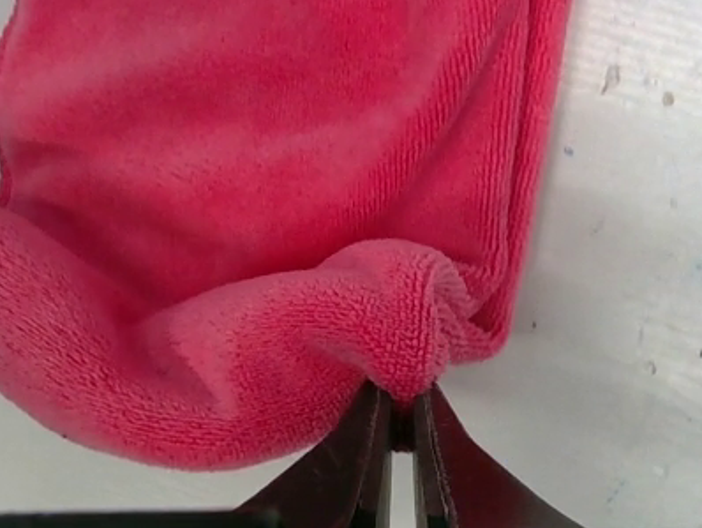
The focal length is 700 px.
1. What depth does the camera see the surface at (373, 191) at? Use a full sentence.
The distance between the lens and the surface at (373, 191) is 0.18 metres.
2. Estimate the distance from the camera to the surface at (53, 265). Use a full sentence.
The estimated depth of the surface at (53, 265) from the camera is 0.17 metres.
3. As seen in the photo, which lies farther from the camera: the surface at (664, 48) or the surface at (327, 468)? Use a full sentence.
Comparing how far the surface at (664, 48) and the surface at (327, 468) are from the camera, the farther is the surface at (664, 48).
